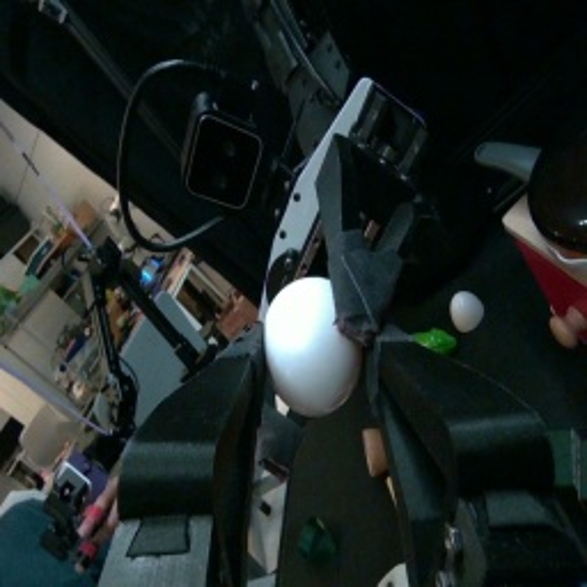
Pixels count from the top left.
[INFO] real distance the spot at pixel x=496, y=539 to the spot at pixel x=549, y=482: 0.6 in
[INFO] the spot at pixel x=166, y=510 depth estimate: 2.8 in
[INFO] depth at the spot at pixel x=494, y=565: 2.5 in
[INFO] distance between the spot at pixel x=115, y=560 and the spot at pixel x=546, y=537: 3.1 in
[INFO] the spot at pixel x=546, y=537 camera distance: 2.6 in
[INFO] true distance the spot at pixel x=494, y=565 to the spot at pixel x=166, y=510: 2.4 in
